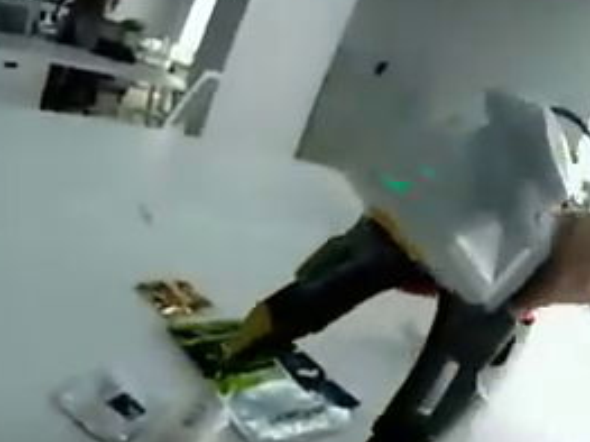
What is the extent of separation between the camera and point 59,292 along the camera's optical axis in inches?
15.55

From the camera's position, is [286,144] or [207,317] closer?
[207,317]

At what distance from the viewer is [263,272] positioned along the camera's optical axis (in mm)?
590

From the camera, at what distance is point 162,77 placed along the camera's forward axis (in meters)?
2.733

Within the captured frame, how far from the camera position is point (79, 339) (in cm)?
34.7

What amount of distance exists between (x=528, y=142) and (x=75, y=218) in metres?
0.537

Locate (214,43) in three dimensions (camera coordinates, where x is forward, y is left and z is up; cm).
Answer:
(302.4, 55.5, 119.6)

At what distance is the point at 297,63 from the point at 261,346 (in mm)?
3049

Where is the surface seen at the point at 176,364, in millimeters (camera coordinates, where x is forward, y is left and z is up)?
(363, 98, -113)

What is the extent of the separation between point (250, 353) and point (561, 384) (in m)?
0.509

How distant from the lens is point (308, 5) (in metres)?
2.919

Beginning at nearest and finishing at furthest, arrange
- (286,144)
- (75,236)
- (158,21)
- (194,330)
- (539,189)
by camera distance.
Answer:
(539,189), (194,330), (75,236), (286,144), (158,21)

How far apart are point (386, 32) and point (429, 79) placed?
0.673 m

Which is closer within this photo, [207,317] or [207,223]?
[207,317]

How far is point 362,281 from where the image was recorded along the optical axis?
24.1 centimetres

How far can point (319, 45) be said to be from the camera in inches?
122.22

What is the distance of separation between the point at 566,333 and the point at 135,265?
2.496 feet

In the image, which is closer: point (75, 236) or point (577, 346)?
point (75, 236)

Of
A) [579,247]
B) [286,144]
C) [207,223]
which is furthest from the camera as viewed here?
[286,144]

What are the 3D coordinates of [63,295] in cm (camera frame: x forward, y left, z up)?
(39.5, 21.2, -6.2)

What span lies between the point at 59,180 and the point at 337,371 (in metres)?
0.491

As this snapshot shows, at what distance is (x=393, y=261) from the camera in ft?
0.760

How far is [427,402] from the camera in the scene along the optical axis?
0.633 ft
